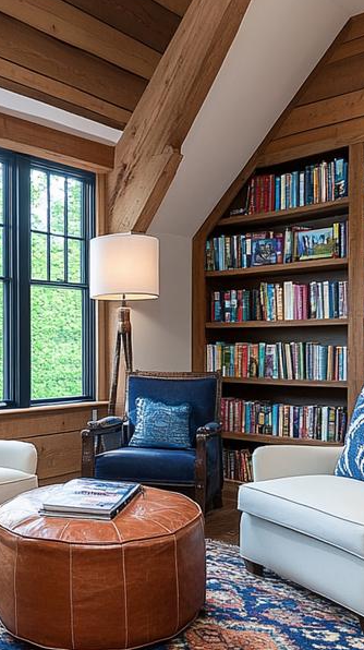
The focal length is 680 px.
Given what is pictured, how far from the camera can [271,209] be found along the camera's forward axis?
189 inches

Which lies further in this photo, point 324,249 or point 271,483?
point 324,249

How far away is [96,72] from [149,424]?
213 centimetres

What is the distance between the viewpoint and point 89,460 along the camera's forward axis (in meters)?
3.81

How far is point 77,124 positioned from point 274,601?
9.99 feet

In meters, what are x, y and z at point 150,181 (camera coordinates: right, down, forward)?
(-0.20, -0.92, 4.42)

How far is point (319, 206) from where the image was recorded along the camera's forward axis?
14.7 feet

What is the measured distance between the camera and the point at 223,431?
193 inches

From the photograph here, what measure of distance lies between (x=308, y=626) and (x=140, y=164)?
3.03 m

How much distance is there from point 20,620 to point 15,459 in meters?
1.21

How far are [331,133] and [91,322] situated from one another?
2068mm

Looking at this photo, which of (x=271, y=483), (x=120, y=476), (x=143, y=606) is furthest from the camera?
(x=120, y=476)

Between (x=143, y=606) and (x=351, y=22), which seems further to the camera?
(x=351, y=22)

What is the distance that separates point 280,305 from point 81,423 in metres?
1.59

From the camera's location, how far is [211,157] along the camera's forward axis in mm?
4579

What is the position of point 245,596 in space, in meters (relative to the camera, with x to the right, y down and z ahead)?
(0.26, 1.13, 2.79)

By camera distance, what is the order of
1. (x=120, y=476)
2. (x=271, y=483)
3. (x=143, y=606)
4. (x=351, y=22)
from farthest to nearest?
(x=351, y=22) → (x=120, y=476) → (x=271, y=483) → (x=143, y=606)

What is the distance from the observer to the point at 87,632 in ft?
7.17

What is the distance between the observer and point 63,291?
4733 mm

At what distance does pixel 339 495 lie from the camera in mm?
2699

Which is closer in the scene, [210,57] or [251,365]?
[210,57]

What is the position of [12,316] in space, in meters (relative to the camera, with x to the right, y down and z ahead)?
(-1.09, -0.05, 4.35)

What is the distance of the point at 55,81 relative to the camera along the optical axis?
13.0 feet
